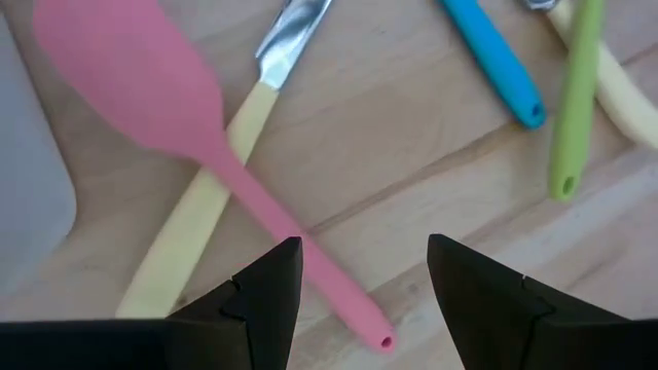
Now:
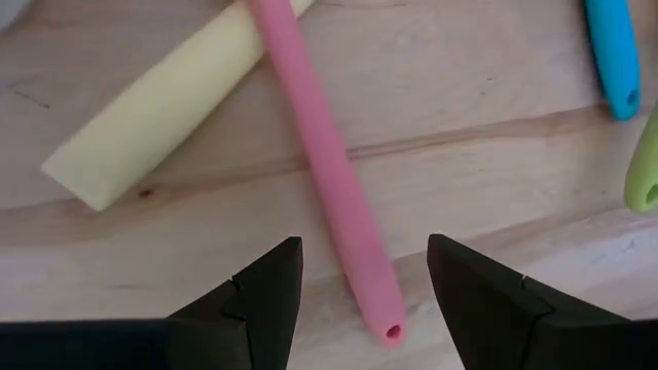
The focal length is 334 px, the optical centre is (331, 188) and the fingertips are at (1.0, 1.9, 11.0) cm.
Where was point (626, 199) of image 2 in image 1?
[550, 192]
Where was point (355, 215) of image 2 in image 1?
[329, 275]
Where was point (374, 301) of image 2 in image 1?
[364, 323]
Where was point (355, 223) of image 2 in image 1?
[331, 280]
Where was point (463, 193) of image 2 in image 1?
[416, 225]
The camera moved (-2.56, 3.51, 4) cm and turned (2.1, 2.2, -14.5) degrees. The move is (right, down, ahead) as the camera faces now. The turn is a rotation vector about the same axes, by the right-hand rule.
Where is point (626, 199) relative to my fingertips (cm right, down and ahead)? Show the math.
Same point in image 1: (550, 192)
Lens distortion: small
With the camera's turn undone = (550, 192) rotated by (-2.1, -2.2, 14.5) degrees = (524, 256)
Shift in x = 524 - 626 = -102 px
Pixels from centre = 524 - 331 = 193 px
Depth = (focal length · move right - pixels from centre · move ahead) / shift = (334 · (-2.56) - 193 · 4) / (-102) = (-855.04 - 772) / (-102) = -1627.04 / (-102) = 16.0 cm
Right of the camera ≈ 14.3 cm
Down from the camera ≈ 0.6 cm
Offset = (right, down, depth) - fingertips = (14.3, 0.6, 16.0) - (1.0, 1.9, 11.0) = (13.3, -1.3, 5.0) cm
Between the fingers? no
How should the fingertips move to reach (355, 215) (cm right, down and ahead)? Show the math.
Same point in image 1: (329, 275)
Lens distortion: small
With the camera's turn undone = (329, 275) rotated by (-2.1, -2.2, 14.5) degrees = (293, 283)
Shift in y = 283 - 215 = 68 px
Pixels from centre = 283 - 188 = 95 px
Depth = (focal length · move down - pixels from centre · move ahead) / shift = (334 · 3.51 - 95 · 4) / 68 = (1172.34 - 380) / 68 = 792.34 / 68 = 11.7 cm
Right of the camera = (x - centre x) · depth / focal length = (355 - 331) · 11.7 / 334 = 0.8 cm
Down from the camera = (y - centre y) · depth / focal length = (215 - 188) · 11.7 / 334 = 0.9 cm
Offset = (right, down, depth) - fingertips = (0.8, 0.9, 11.7) - (1.0, 1.9, 11.0) = (-0.2, -1.0, 0.7) cm
Between the fingers? maybe
